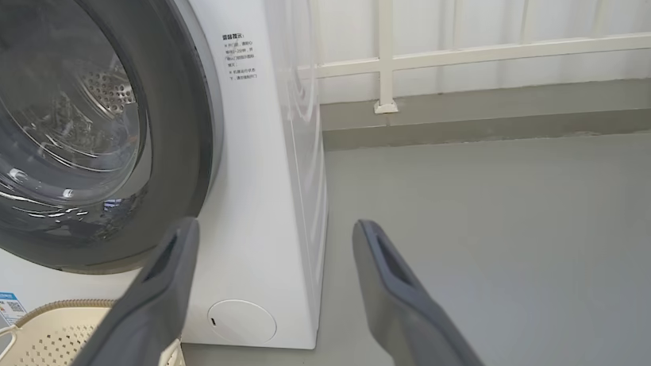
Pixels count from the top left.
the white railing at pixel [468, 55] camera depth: 117.5 centimetres.
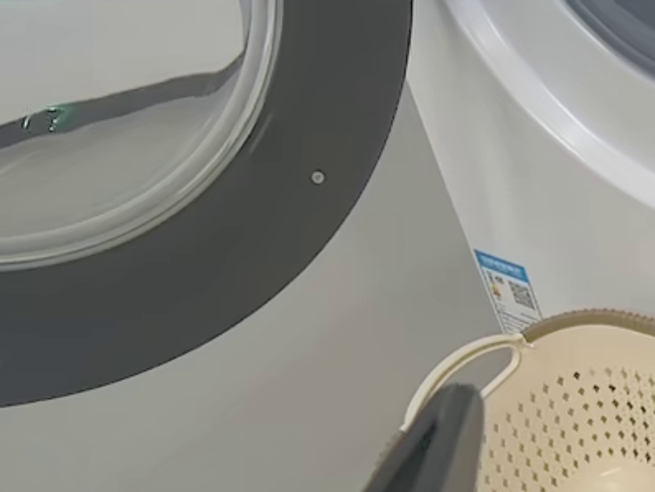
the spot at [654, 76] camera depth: 44.6 centimetres.
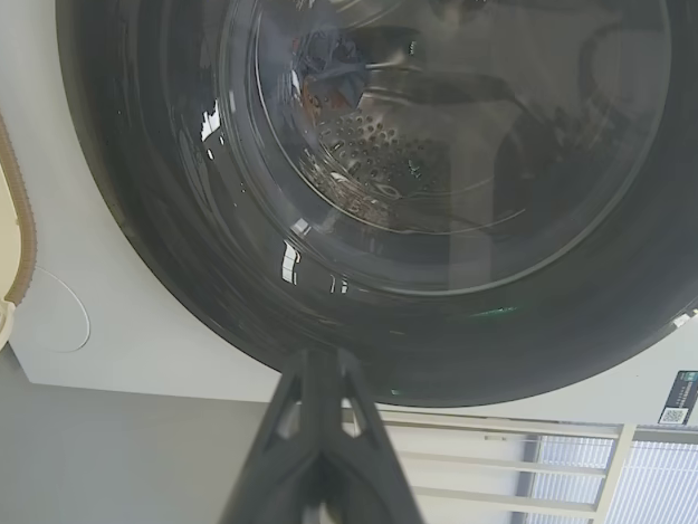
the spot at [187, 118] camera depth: 36.9 centimetres.
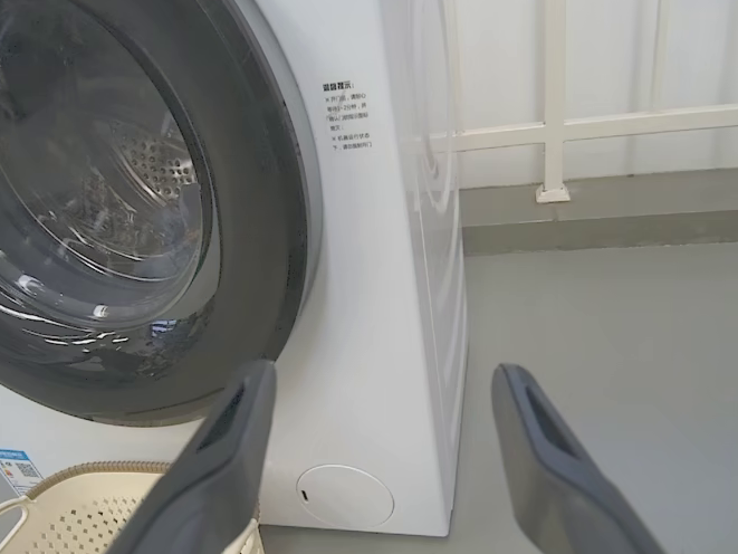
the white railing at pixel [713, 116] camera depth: 108.3 centimetres.
